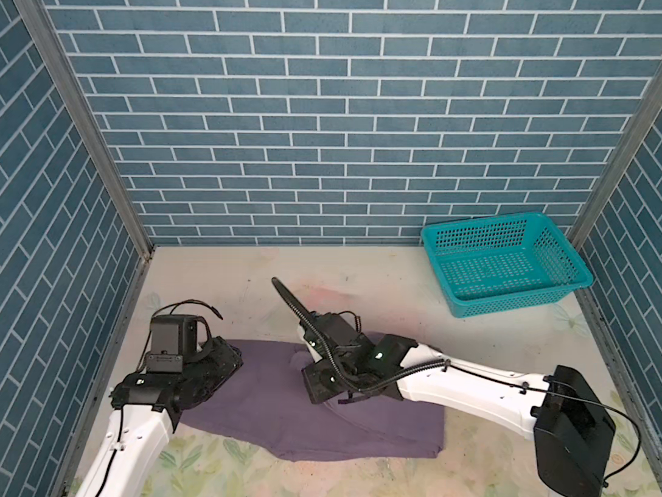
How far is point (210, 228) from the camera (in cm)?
123.0
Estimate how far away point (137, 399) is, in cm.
54.5
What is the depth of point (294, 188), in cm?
111.5
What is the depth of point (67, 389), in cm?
91.8
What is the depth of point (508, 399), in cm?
50.5
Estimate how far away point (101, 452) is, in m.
0.487
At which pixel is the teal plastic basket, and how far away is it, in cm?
(487, 265), 119.9 cm
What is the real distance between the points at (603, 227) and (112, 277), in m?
1.243
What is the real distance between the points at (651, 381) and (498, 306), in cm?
35.2
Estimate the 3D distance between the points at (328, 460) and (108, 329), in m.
0.642
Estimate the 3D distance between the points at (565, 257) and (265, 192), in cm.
76.3
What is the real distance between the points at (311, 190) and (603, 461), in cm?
85.2
